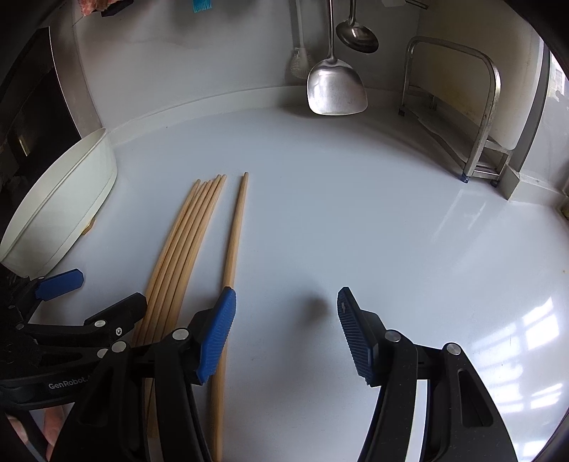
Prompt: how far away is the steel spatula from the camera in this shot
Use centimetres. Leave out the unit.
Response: 26.3

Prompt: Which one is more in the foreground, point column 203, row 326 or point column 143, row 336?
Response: point column 203, row 326

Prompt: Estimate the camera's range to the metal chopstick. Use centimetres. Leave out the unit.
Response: not visible

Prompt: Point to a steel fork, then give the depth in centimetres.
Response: no steel fork in view

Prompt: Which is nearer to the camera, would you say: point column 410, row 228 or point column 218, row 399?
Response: point column 218, row 399

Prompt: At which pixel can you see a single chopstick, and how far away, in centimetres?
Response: column 235, row 242, 16.4 cm

